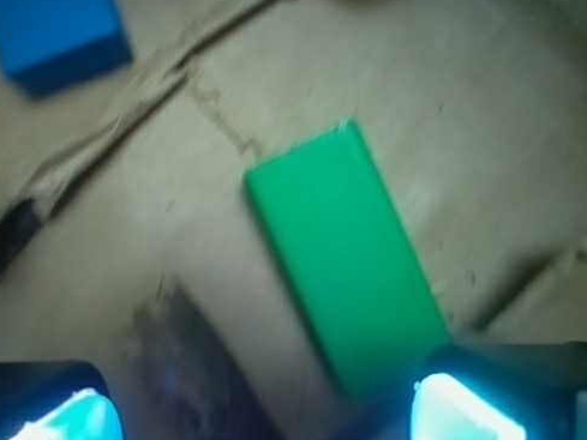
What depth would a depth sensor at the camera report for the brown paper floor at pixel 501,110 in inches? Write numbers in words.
Four inches.
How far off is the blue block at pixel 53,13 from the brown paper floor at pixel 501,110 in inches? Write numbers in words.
Five inches.
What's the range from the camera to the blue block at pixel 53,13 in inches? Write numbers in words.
Three inches.
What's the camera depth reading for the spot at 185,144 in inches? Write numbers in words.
Four inches.
